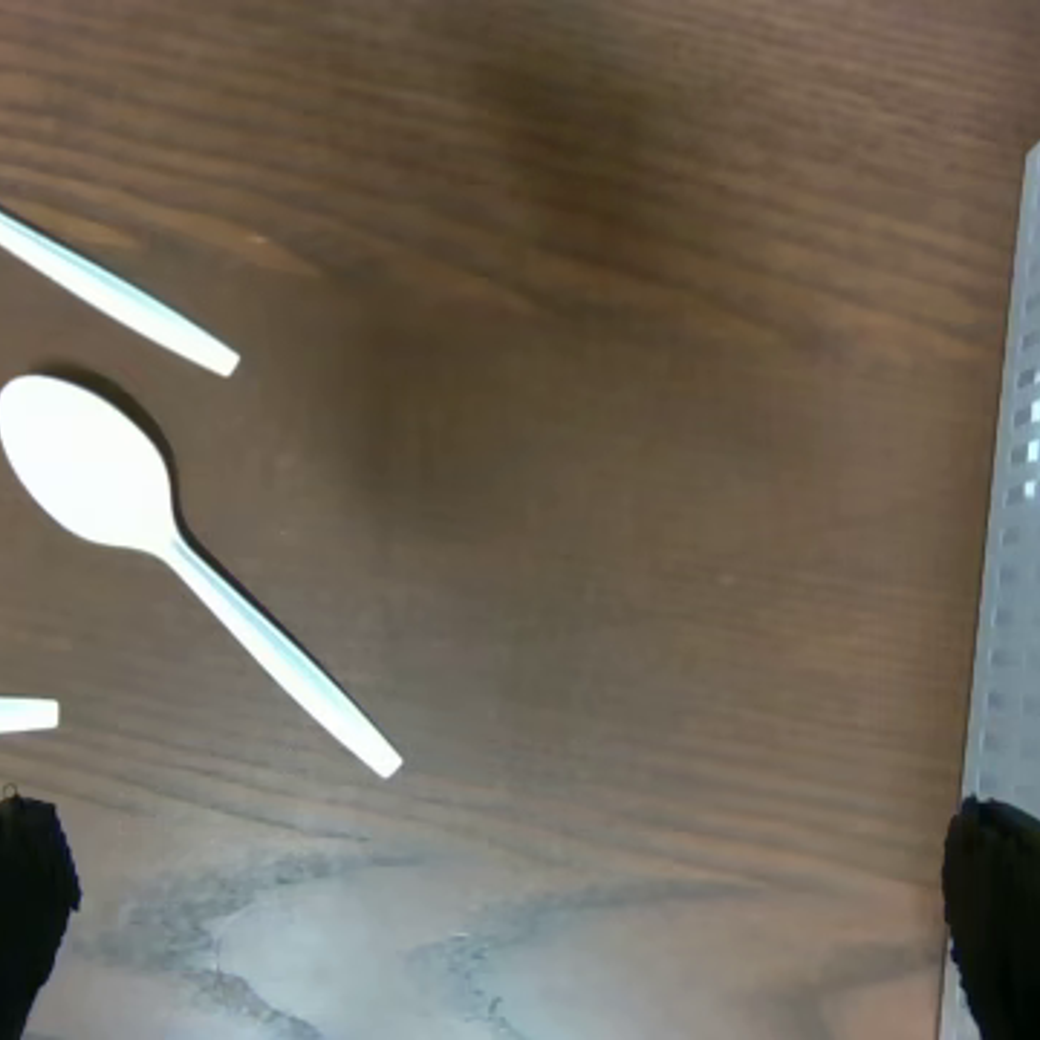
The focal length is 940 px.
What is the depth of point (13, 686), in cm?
29.2
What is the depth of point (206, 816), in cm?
29.3
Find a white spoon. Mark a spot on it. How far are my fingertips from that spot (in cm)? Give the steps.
Where the fingertips would meet: at (487, 854), depth ≈ 9.5 cm
White spoon: at (79, 452), depth ≈ 29.7 cm
Ahead = object depth - fingertip depth = 29.7 - 9.5 = 20.2 cm
Right of the fingertips ≈ -13.2 cm
Down from the fingertips ≈ -5.6 cm
Straight-line distance = sqrt(ahead^2 + right^2 + down^2) = sqrt(20.2^2 + (-13.2)^2 + (-5.6)^2) = 24.8 cm
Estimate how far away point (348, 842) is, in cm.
29.6
